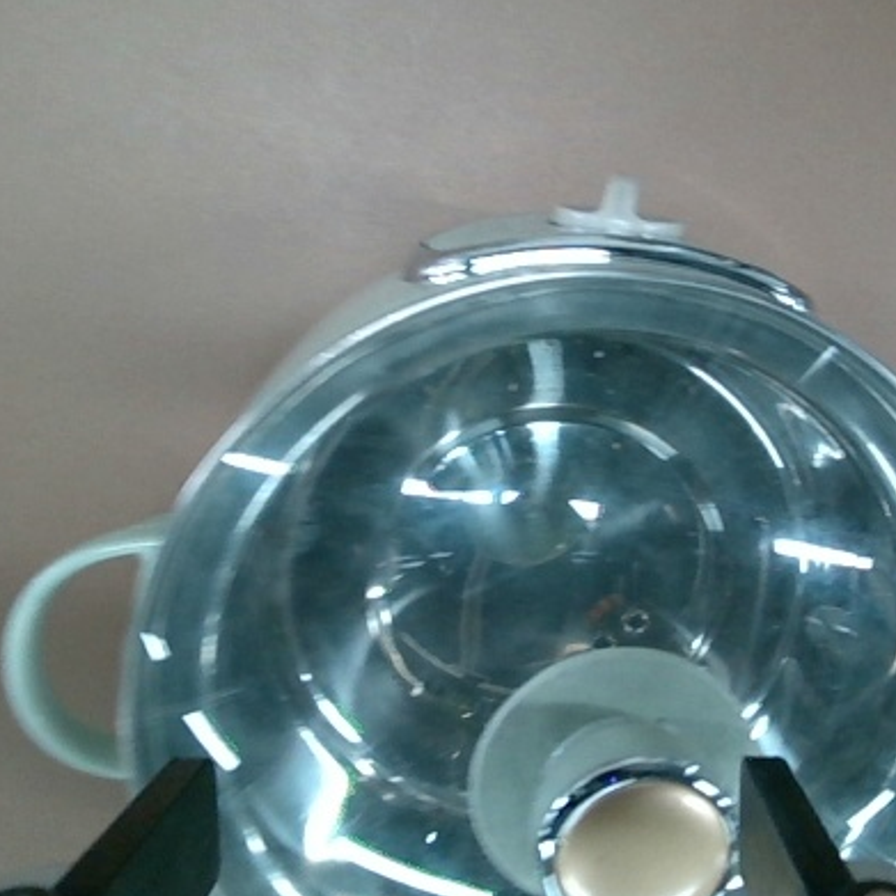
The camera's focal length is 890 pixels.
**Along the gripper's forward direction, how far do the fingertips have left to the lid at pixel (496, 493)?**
10.6 centimetres.

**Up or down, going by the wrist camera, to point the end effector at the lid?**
Up.

